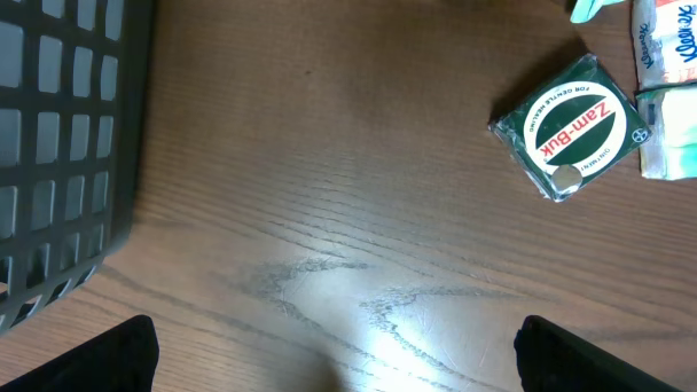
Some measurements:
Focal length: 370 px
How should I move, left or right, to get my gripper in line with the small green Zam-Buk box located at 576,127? Right for the small green Zam-Buk box located at 576,127.
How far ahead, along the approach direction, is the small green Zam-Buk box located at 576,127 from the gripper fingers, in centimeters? Something like 14.3 cm.
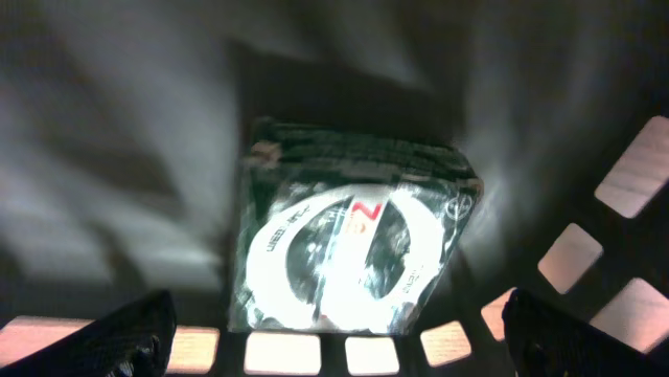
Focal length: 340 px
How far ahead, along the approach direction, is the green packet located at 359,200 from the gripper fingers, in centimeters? Something like 0.5 cm.
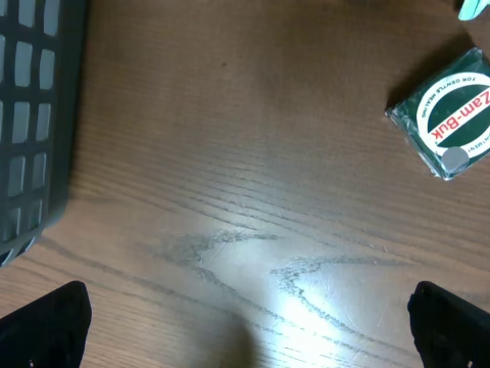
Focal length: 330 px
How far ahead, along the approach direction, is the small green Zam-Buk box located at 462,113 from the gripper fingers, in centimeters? Something like 14.3 cm.
